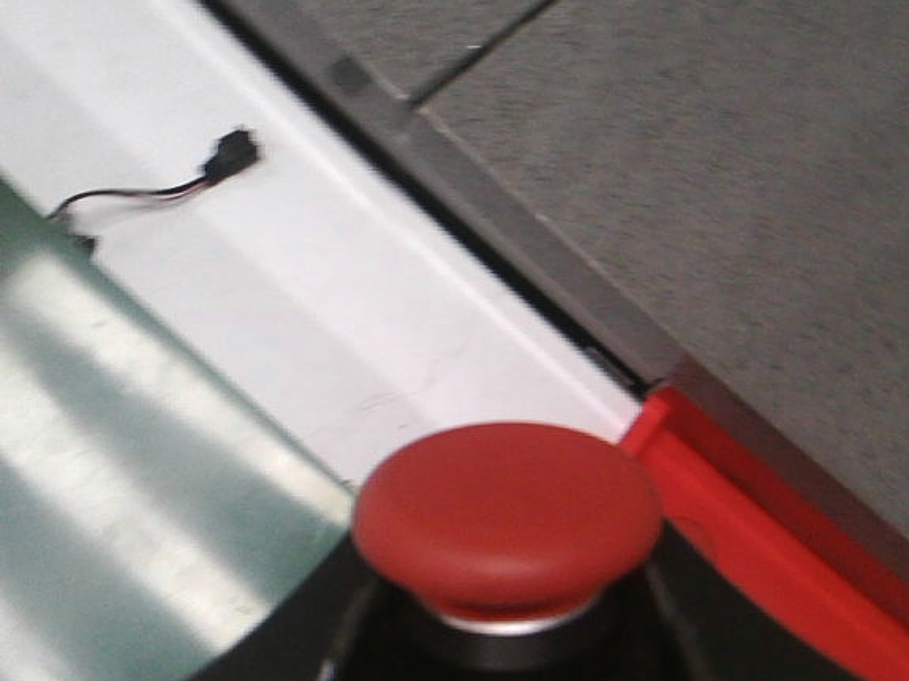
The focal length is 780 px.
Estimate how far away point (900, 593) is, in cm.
47.9
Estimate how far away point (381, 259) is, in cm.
50.4
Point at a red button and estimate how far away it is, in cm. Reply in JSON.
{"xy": [500, 522], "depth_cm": 8.4}
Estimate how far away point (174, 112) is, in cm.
50.2
